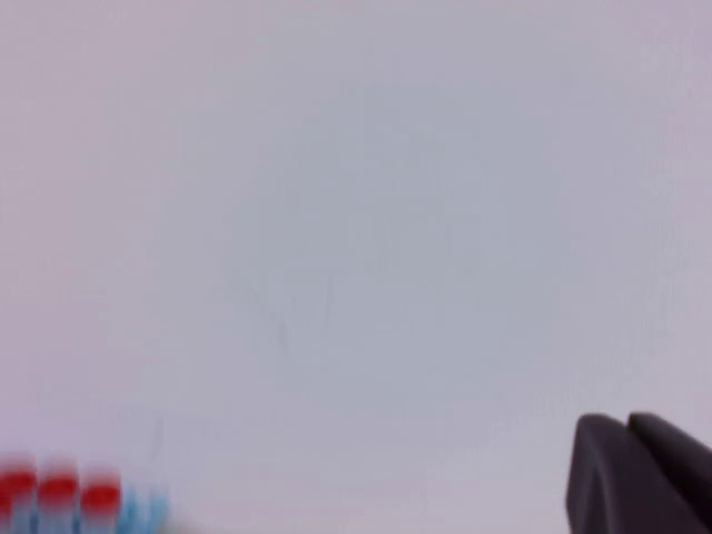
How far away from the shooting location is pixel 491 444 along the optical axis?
26.94 inches

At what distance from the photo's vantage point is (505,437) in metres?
0.68

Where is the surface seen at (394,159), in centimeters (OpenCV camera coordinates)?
(4.6, -11.3, 65.6)

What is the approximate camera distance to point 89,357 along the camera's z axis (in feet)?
2.22

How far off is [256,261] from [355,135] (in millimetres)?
158

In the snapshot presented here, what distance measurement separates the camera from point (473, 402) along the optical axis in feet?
2.23

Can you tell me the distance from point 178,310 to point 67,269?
0.12 meters

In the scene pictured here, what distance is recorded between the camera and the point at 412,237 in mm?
665

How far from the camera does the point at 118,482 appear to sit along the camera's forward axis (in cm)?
68.6

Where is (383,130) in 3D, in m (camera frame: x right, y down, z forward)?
(0.035, -0.140, 0.653)

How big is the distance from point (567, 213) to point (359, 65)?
249 mm

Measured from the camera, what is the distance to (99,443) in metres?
0.68

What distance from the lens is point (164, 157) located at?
0.66 meters

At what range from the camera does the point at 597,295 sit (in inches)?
26.48

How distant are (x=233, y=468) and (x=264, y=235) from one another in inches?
9.44

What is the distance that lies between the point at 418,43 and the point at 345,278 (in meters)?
0.24

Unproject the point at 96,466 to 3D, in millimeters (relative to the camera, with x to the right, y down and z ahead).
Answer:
(-253, 194, 683)

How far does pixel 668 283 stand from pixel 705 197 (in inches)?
3.55
